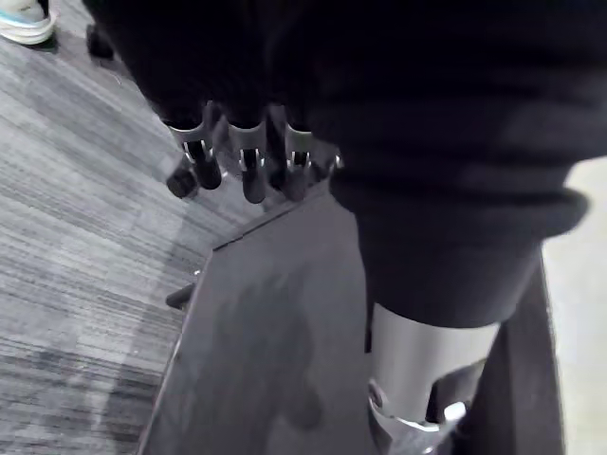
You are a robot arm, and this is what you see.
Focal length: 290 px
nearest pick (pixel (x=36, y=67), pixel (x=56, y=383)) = pixel (x=56, y=383)
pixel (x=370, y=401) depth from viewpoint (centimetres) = 7.4
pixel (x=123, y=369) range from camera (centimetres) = 51.8
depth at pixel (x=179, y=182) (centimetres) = 68.0
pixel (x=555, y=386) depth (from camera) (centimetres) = 10.1
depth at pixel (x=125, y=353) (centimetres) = 52.7
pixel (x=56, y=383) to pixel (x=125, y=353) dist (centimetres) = 10.0
